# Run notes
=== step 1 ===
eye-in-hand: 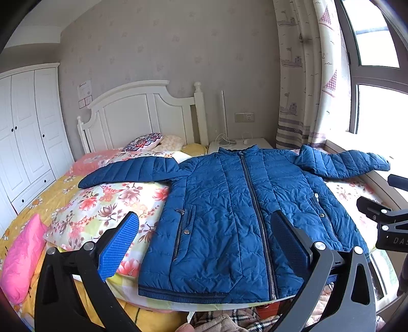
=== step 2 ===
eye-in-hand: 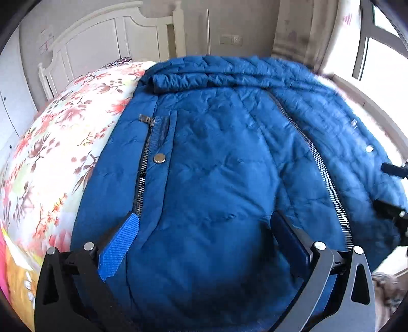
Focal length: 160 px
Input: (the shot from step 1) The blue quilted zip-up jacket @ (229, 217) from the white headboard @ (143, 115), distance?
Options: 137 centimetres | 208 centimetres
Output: 137 centimetres
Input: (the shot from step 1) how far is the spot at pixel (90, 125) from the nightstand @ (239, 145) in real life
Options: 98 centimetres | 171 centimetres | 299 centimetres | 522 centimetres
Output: 171 centimetres
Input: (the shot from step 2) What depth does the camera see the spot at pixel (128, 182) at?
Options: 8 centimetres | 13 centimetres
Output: 13 centimetres
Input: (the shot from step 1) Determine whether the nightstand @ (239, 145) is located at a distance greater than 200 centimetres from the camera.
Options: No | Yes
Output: No
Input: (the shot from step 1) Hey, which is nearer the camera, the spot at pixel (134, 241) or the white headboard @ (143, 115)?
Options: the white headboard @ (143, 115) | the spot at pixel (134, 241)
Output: the spot at pixel (134, 241)
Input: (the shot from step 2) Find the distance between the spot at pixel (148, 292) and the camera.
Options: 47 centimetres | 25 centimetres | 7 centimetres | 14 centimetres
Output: 7 centimetres
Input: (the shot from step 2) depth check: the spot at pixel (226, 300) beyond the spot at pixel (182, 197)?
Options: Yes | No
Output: No
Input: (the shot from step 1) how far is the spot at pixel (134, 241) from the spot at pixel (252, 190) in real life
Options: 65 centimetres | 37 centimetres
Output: 37 centimetres
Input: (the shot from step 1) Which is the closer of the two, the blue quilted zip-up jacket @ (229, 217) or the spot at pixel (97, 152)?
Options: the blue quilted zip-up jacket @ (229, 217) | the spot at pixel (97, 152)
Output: the blue quilted zip-up jacket @ (229, 217)
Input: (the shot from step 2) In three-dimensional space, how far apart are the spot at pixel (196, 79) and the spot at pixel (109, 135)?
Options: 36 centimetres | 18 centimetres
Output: 18 centimetres
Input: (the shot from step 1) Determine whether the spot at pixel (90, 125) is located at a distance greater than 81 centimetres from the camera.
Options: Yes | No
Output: Yes
